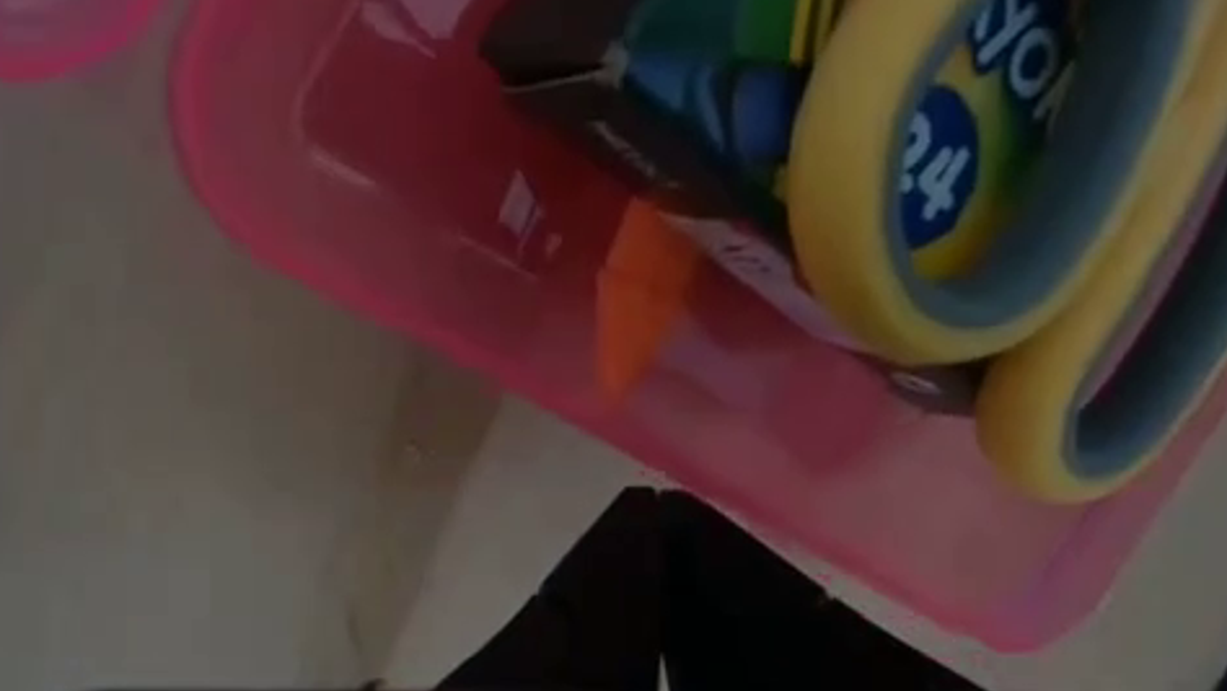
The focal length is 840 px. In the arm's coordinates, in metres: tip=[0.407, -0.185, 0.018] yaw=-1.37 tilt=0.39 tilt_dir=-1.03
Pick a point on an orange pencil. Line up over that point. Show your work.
Orange pencil: pixel (635, 324)
Where the gripper would land: (609, 486)
Gap right in the picture ≈ 0.003 m
Gap up in the picture ≈ 0.025 m
Picture right, in the arm's axes = (cos(yaw), sin(yaw)) = (cos(-1.37), sin(-1.37)) = (0.199, -0.980)
Picture up, in the arm's axes = (-sin(yaw), cos(yaw)) = (0.980, 0.199)
Move = gap right × picture right + gap up × picture up = 0.003 × (0.199, -0.980) + 0.025 × (0.980, 0.199) = (0.025, 0.002) m
New position = tip + move = (0.407, -0.185) + (0.025, 0.002) = (0.432, -0.183) m
Length of the move = √(0.025² + 0.002²) = 0.025 m
Lined up before moving (within 0.02 m)? 0.025 ≥ 0.02, so no
